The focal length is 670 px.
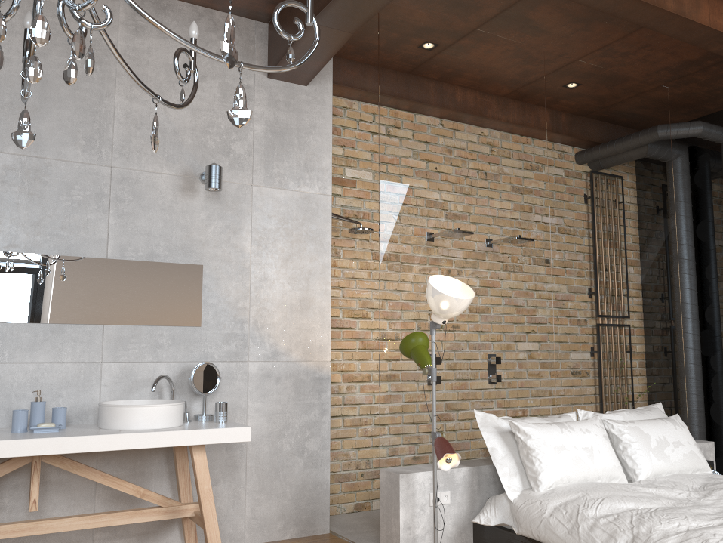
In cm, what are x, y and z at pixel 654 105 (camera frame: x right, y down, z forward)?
(240, -136, 547)

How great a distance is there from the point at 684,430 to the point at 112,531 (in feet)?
11.7

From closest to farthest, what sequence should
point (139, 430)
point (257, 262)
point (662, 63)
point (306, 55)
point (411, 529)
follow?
point (306, 55)
point (139, 430)
point (411, 529)
point (257, 262)
point (662, 63)

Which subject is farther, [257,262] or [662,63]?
[662,63]

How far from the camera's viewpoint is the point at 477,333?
4.31 meters

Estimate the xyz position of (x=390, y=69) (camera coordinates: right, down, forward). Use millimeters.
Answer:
(182, -1270, 4195)

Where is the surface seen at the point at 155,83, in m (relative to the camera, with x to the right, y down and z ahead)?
(-1.26, -1.15, 4.09)

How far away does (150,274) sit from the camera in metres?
3.95

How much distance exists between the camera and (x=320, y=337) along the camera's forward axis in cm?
445

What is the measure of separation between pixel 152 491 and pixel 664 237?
4214mm

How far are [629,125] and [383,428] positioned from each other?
3.19m

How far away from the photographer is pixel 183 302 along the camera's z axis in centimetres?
402

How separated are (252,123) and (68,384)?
195 cm

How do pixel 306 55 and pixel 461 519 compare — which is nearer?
pixel 306 55

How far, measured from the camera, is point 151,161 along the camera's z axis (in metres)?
4.02

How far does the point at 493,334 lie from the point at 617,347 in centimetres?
119

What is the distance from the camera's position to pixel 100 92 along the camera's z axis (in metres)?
3.92

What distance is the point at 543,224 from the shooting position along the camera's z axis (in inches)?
185

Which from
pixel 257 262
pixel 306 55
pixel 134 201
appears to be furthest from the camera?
pixel 257 262

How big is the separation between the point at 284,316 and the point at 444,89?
1.82 meters

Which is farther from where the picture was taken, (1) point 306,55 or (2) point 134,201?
(2) point 134,201

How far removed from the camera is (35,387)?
11.8 feet

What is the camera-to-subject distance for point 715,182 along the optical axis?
20.1ft
